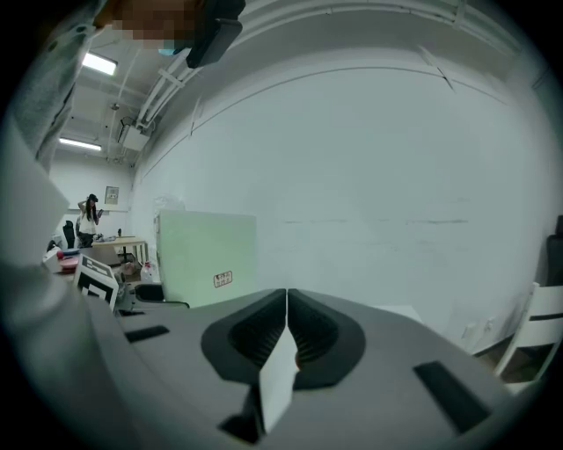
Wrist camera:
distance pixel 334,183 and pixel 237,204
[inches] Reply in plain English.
Taking depth into account, pixel 334,183 and pixel 237,204 are 24.4 inches apart.
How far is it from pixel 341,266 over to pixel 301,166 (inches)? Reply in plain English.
In the real scene, pixel 341,266 and pixel 301,166 are separated by 22.5 inches, point to point.
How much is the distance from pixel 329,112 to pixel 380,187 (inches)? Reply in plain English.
Pixel 380,187 lies at a distance from pixel 329,112 of about 21.0 inches.
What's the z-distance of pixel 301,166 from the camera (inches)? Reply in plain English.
From where the picture was taken, pixel 301,166 is about 27.6 inches away.
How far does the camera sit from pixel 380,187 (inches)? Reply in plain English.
Pixel 380,187 is at a depth of 21.6 inches.
